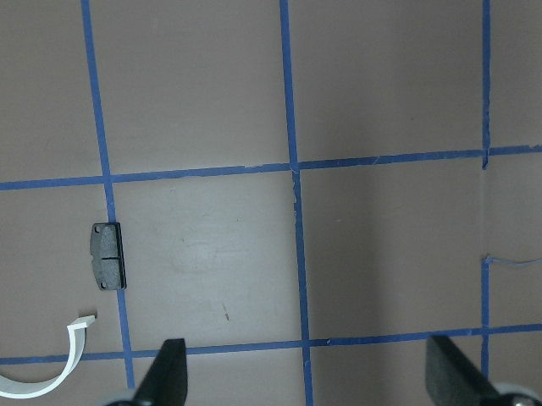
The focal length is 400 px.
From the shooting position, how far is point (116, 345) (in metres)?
0.54

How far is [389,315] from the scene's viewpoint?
537 mm

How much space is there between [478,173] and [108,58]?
0.48m

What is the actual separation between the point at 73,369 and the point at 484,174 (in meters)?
0.61

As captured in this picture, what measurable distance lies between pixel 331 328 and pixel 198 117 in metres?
0.33

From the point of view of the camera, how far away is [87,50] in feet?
1.54

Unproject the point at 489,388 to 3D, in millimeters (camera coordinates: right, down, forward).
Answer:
(59, 52, 109)

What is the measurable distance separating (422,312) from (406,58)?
33.1 centimetres

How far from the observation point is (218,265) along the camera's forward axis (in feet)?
1.71

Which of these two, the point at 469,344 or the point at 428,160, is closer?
the point at 428,160

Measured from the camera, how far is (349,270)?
1.716 feet

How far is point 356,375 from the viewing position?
553mm

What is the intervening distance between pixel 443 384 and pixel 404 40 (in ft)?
1.43

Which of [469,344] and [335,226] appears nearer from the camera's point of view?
[335,226]

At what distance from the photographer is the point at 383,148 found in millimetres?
493

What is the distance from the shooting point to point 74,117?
48.3cm

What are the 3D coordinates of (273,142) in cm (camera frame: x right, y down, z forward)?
(-0.5, -7.6, 49.1)

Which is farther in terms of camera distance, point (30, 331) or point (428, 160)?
point (30, 331)

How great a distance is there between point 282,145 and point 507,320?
0.39m

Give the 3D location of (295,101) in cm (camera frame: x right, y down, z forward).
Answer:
(2.2, -12.5, 48.1)

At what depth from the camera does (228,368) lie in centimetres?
55.0
